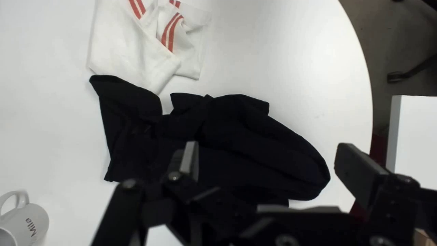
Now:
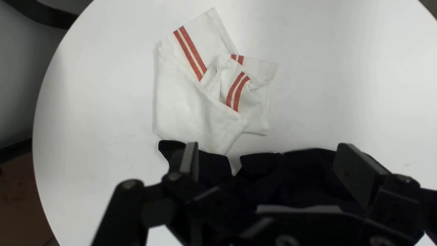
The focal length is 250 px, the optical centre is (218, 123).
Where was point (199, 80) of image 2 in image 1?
[138, 17]
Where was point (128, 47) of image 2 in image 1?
out of view
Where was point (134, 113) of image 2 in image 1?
[67, 46]
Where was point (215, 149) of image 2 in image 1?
[148, 86]
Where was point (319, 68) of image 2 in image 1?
[247, 22]
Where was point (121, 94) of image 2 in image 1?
[56, 24]
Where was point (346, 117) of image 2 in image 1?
[268, 68]
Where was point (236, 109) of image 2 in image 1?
[171, 49]
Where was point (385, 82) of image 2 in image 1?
[300, 41]
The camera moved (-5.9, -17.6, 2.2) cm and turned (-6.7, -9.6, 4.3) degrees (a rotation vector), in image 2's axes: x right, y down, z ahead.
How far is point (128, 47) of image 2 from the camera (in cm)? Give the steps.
In image 1: out of view, so can't triangulate
Depth ≈ 47.9 cm
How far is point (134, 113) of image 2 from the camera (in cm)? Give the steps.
In image 1: (67, 46)
Lens distortion: small
With the camera's turn undone = (67, 46) rotated by (6.7, 9.6, -4.3) degrees = (109, 30)
Shift in y = 30 − 113 = -83 px
Pixels from centre = 30 − 123 = -93 px
Depth = (focal length × move down − pixels from centre × move ahead) ÷ shift = (250 × (-17.6) − (-93) × 2.2) ÷ (-83) = (-4400 − (-204.6)) ÷ (-83) = -4195.4 ÷ (-83) = 50.5 cm
